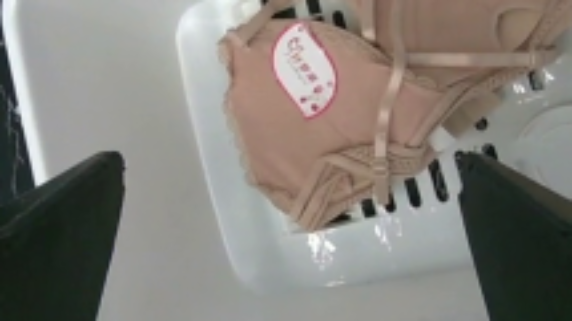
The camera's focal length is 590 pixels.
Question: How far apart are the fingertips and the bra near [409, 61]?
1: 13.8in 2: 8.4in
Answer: 2

